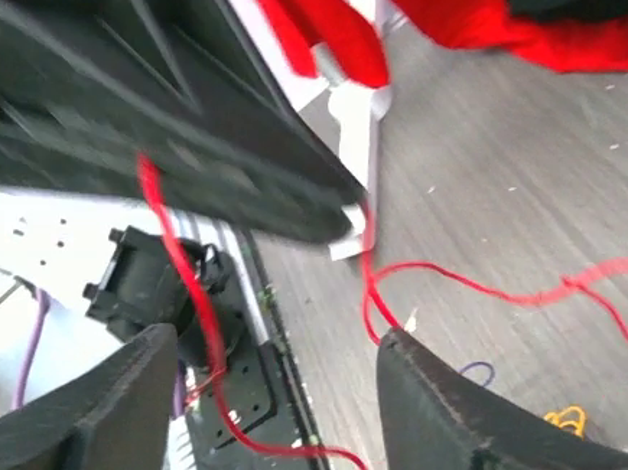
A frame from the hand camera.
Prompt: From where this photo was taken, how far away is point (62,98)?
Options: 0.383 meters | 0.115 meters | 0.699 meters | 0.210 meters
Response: 0.115 meters

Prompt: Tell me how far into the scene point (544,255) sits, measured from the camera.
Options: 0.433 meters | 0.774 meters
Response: 0.433 meters

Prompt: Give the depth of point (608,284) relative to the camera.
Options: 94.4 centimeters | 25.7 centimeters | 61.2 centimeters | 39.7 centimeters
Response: 39.7 centimeters

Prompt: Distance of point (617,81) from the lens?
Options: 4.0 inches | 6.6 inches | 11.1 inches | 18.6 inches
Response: 18.6 inches

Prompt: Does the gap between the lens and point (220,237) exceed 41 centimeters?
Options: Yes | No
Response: Yes

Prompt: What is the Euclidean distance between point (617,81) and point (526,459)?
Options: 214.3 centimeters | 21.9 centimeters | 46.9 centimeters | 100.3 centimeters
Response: 46.9 centimeters

